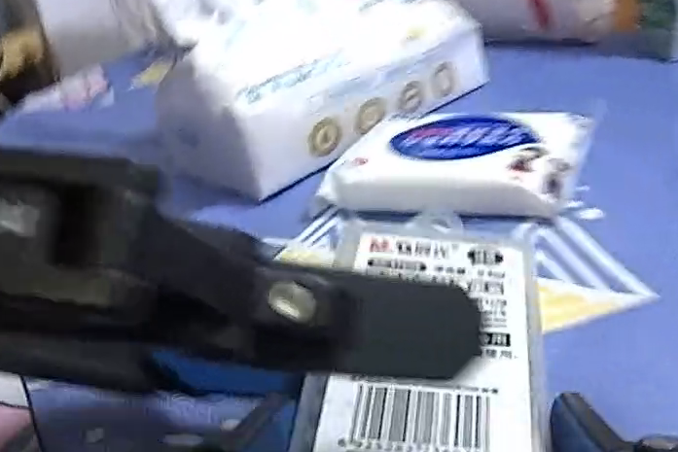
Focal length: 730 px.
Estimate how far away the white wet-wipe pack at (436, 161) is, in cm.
27.6
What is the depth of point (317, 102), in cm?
29.0
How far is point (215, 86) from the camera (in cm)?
27.7
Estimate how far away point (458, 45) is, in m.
0.34
